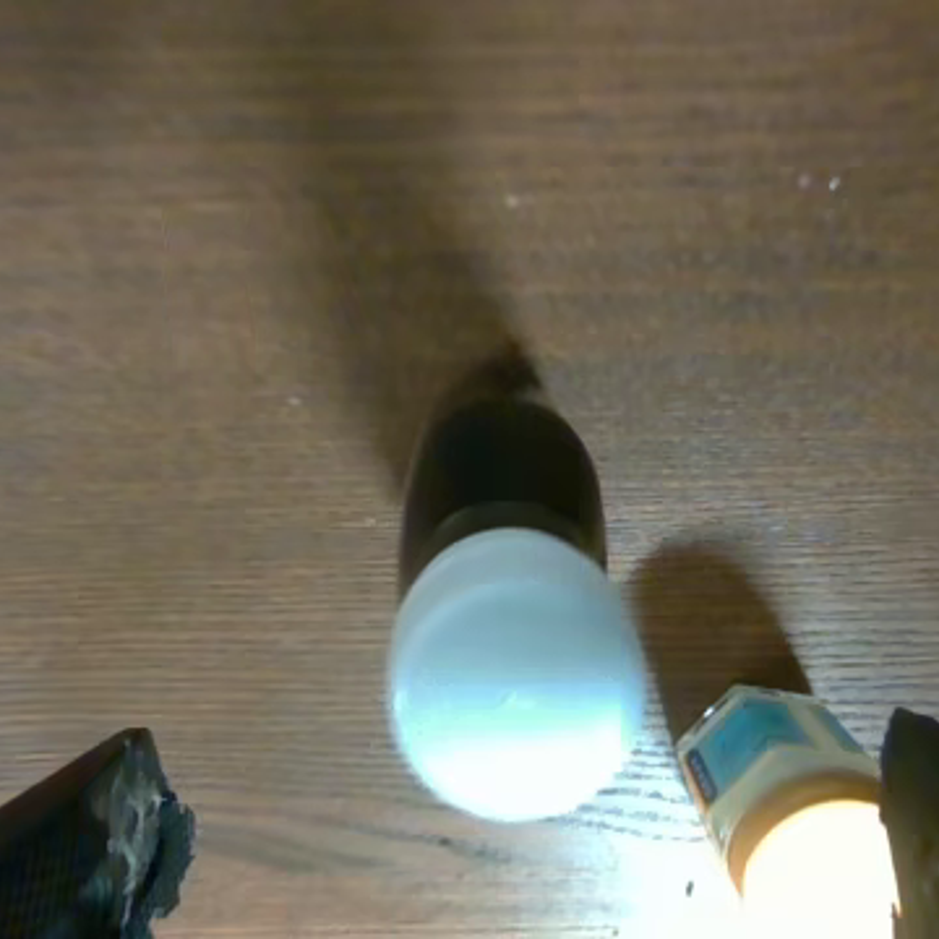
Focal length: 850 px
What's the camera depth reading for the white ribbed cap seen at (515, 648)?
Around 95 mm
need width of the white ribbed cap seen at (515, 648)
Around 29 mm
